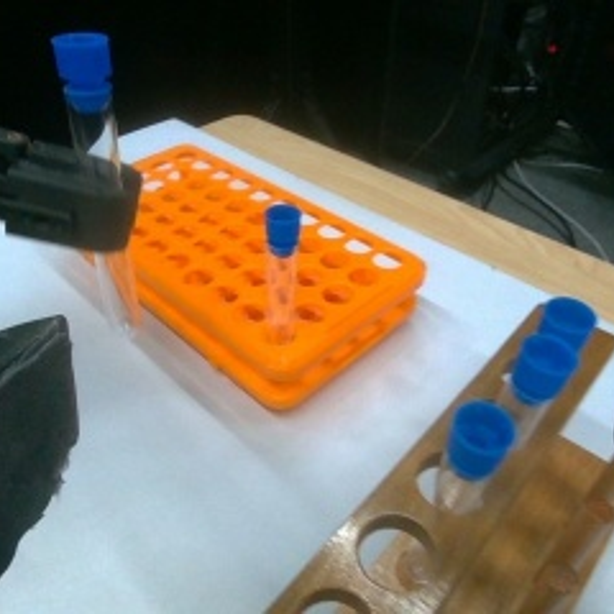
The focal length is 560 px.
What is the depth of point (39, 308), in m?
0.377
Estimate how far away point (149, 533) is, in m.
0.254
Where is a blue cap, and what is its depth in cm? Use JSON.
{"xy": [482, 425], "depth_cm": 14.9}
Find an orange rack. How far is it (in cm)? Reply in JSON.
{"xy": [195, 249], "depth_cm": 34.8}
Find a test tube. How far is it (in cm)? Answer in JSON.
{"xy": [282, 213], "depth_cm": 24.0}
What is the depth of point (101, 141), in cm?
17.3
